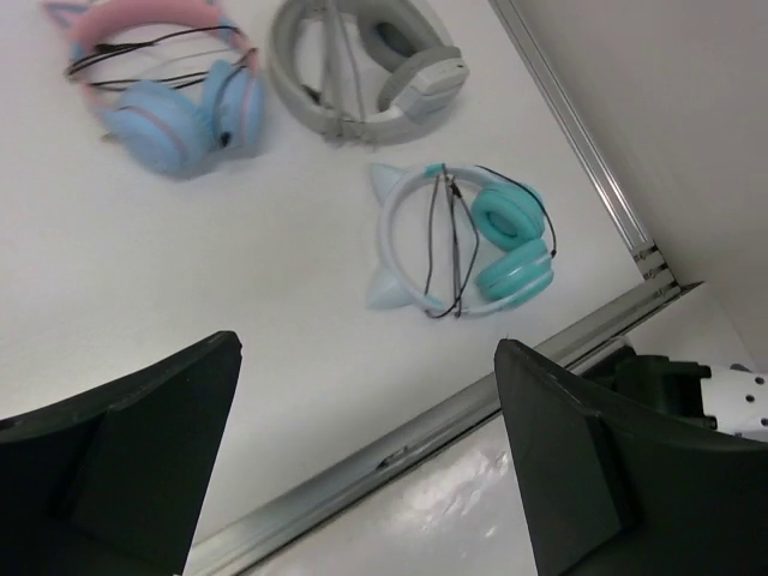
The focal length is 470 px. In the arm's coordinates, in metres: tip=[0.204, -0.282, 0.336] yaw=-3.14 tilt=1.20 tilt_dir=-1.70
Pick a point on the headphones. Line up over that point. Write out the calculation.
Headphones: pixel (166, 131)
Spot straight below the gripper: (265, 404)
Offset right in the image: about -0.112 m
Offset up in the image: about 0.227 m
Image right, in the arm's axes = (cos(yaw), sin(yaw)) = (cos(-3.14), sin(-3.14)) = (-1.000, -0.002)
Image up, in the arm's axes = (-sin(yaw), cos(yaw)) = (0.002, -1.000)
Move = offset right * image right + offset up * image up = -0.112 * (-1.000, -0.002) + 0.227 * (0.002, -1.000) = (0.112, -0.227) m
Goal = tip + move = (0.204, -0.282) + (0.112, -0.227) = (0.316, -0.509) m
Distance to move = sqrt(0.112^2 + (-0.227)^2) = 0.253 m
Lined up before moving (within 0.02 m)? 0.253 >= 0.02, so no
